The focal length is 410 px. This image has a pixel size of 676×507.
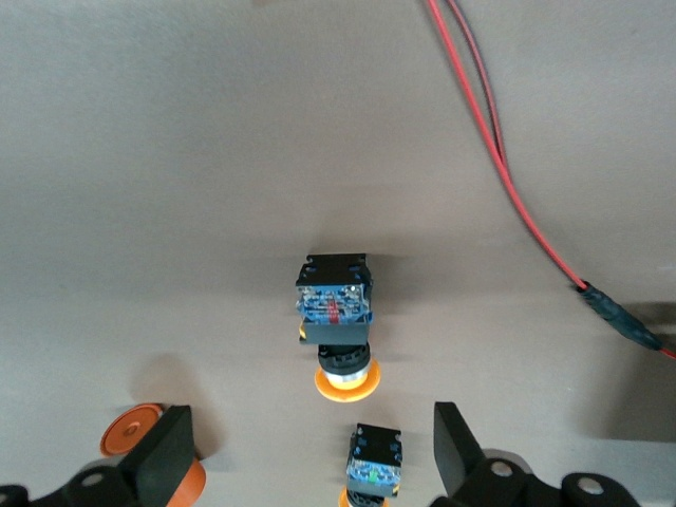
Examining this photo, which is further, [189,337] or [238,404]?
[238,404]

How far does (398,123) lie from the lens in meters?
0.18

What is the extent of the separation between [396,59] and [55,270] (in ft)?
0.76

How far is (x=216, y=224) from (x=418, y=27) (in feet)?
0.44

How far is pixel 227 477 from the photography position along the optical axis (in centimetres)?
35.8

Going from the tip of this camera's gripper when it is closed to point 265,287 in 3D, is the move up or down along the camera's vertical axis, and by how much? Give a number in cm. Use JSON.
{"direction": "up", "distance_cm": 4.5}

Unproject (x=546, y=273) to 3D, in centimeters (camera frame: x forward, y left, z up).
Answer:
(20.8, -10.5, -0.8)

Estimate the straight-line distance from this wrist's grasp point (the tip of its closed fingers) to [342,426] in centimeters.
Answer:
14.8

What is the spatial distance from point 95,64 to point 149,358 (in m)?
0.19

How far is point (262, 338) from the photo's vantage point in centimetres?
25.9

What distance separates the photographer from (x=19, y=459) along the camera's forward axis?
1.259 feet

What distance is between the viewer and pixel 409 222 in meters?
0.20

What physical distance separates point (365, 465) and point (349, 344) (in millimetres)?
112

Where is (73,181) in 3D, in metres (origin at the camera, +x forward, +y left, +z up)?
(0.212, 0.140, 0.040)

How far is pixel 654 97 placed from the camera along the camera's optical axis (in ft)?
0.53

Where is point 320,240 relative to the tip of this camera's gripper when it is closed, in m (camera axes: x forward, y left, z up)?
(0.050, 0.001, 0.072)

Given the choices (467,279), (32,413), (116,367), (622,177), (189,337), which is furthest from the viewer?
(32,413)

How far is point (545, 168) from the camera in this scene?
7.08 inches

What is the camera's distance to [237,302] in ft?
0.80

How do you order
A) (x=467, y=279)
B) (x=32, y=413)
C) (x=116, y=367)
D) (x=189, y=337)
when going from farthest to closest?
(x=32, y=413) > (x=116, y=367) > (x=189, y=337) > (x=467, y=279)

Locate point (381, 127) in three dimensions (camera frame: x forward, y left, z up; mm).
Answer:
(179, -18, 57)

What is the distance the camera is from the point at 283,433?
0.31 metres

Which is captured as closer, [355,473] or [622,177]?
[622,177]

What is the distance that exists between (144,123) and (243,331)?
5.18 inches

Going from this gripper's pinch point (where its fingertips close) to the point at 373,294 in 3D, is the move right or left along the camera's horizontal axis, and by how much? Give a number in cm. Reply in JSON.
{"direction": "right", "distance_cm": 2.8}

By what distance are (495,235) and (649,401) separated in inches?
6.20
